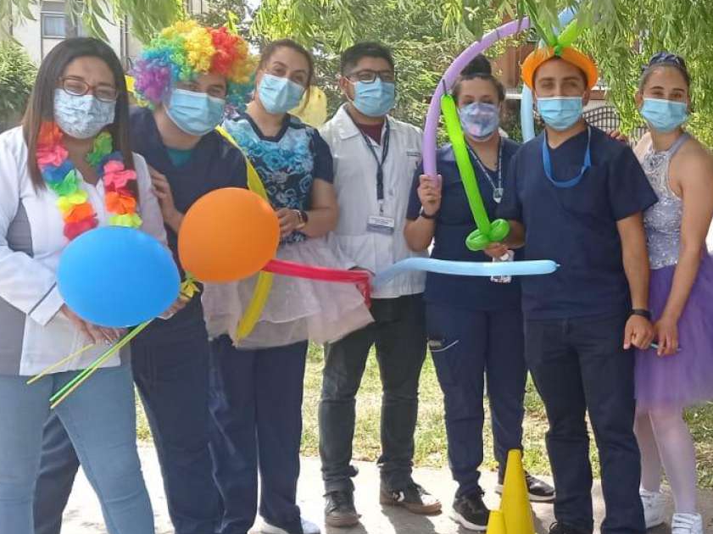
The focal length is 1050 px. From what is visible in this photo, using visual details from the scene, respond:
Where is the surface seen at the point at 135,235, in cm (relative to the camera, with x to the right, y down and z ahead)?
(-67, -10, 316)

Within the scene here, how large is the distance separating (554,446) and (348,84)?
5.63 feet

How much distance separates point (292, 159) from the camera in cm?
413

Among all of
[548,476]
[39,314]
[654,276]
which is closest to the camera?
[39,314]

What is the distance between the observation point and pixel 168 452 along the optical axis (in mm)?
3720

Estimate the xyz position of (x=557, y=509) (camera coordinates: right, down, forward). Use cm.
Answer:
(81, 98, 423)

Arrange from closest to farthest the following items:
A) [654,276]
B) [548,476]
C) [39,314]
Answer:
1. [39,314]
2. [654,276]
3. [548,476]

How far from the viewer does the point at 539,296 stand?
13.0ft

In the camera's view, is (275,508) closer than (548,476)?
Yes

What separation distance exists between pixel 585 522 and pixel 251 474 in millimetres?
1343

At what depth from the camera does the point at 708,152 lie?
13.3 ft

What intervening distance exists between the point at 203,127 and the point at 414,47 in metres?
12.1

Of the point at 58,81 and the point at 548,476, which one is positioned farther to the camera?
the point at 548,476

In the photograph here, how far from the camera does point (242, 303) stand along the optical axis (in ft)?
13.1

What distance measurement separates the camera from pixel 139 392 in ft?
11.8

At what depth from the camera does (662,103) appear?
3979 millimetres

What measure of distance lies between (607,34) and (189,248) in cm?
354

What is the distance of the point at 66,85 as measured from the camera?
10.6ft

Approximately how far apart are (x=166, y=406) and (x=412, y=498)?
1.53 m

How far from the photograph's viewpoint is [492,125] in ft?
14.3

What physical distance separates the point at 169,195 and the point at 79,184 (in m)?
0.39

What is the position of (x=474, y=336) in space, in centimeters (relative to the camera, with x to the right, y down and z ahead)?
(49, 29, 437)

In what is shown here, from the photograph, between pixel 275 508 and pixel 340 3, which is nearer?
pixel 275 508
